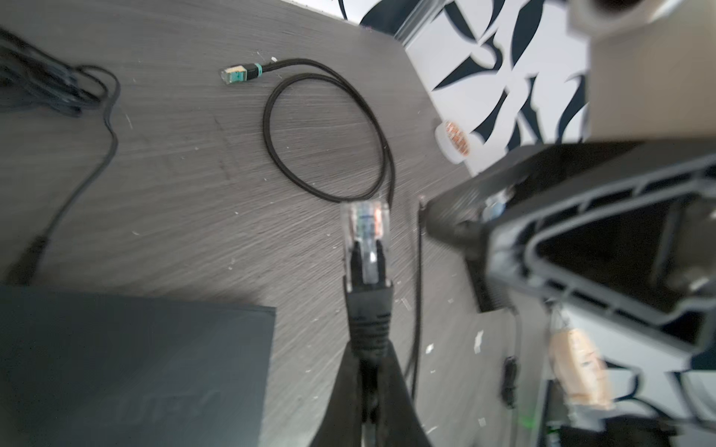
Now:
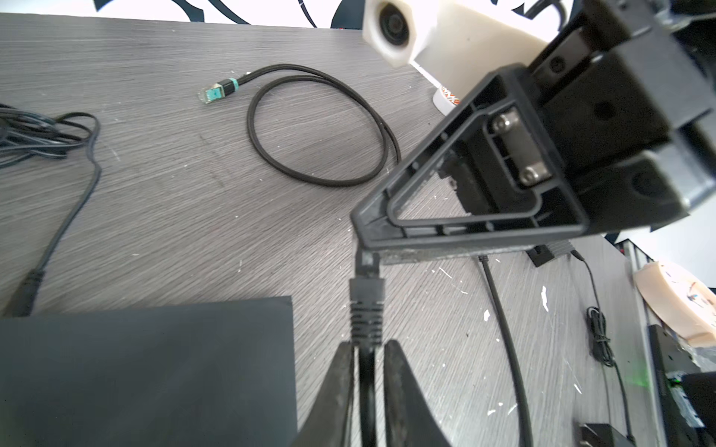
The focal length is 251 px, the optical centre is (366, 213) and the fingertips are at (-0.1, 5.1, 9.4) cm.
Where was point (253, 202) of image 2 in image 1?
[254, 201]
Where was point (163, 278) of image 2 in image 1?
[159, 263]
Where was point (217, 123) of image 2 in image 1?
[234, 108]
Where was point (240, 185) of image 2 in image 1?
[245, 181]
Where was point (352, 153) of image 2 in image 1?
[353, 170]
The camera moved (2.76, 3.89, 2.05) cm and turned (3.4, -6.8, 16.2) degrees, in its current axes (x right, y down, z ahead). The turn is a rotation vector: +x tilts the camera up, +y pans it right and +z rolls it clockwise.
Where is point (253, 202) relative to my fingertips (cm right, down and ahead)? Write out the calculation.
In image 1: (254, 201)
Lens distortion: small
Corrected for the turn = (254, 201) rotated by (-3.4, 6.8, -16.2) degrees = (291, 242)
Disparity in y = 242 - 202 = 40 px
Pixels from centre = 242 - 213 = 29 px
Depth = (focal length × move down - pixels from centre × move ahead) / disparity = (251 × 3.89 - 29 × 2.05) / 40 = (976.39 - 59.45) / 40 = 916.94 / 40 = 22.9 cm
Right of the camera = (x - centre x) × depth / focal length = (253 - 366) × 22.9 / 251 = -10.3 cm
Down from the camera = (y - centre y) × depth / focal length = (202 - 213) × 22.9 / 251 = -1.0 cm
From the fingertips = (right, down, depth) - fingertips = (-10.3, -1.0, 22.9) - (-0.1, 5.1, 9.4) = (-10.2, -6.1, 13.5) cm
Between the fingers? no
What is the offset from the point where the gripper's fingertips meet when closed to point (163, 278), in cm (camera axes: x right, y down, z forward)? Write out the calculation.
In image 1: (159, 263)
Lens distortion: small
Corrected for the turn = (159, 263) rotated by (-3.4, 6.8, -16.2) degrees = (223, 323)
Disparity in x = 223 - 163 = 60 px
Pixels from centre = 223 - 366 = -143 px
Depth = (focal length × move right - pixels from centre × move ahead) / disparity = (251 × 2.76 - (-143) × 2.05) / 60 = (692.76 - (-293.15)) / 60 = 985.91 / 60 = 16.4 cm
Right of the camera ≈ -13.3 cm
Down from the camera ≈ 4.0 cm
From the fingertips = (right, down, depth) - fingertips = (-13.3, 4.0, 16.4) - (-0.1, 5.1, 9.4) = (-13.2, -1.1, 7.0) cm
Between the fingers? no
